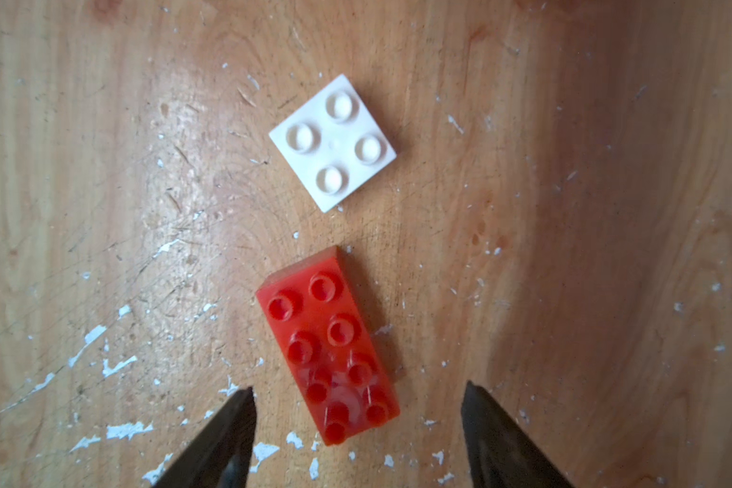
Which sits nearest the claw tips: the red brick at (x=327, y=346) or the white brick at (x=332, y=141)?
That would be the red brick.

